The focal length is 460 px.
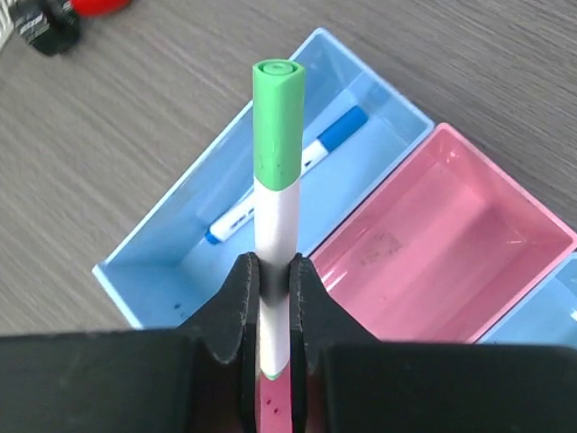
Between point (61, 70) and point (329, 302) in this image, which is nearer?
point (329, 302)

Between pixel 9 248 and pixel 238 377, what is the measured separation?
1.087 feet

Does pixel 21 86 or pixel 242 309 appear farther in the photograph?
pixel 21 86

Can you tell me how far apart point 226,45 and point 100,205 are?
0.466 ft

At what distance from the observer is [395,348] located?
3.5cm

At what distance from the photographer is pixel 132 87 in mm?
321

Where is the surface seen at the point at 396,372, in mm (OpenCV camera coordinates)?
(8, 12, 34)

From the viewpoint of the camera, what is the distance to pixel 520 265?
0.223 metres

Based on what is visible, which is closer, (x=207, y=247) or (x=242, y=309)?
(x=242, y=309)

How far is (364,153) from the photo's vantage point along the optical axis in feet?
0.894

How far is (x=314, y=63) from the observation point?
23.5cm

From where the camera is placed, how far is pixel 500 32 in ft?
0.857

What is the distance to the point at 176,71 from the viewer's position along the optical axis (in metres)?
0.313

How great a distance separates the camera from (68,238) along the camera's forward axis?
32.8cm

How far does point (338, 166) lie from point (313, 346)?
207 mm

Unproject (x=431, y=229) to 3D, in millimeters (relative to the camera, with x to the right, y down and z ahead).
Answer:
(81, 8, 261)

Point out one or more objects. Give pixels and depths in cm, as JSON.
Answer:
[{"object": "light blue bin", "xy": [163, 242], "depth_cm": 26.0}, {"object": "pink bin", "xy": [438, 225], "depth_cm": 26.1}]

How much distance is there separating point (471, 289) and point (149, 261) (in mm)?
183
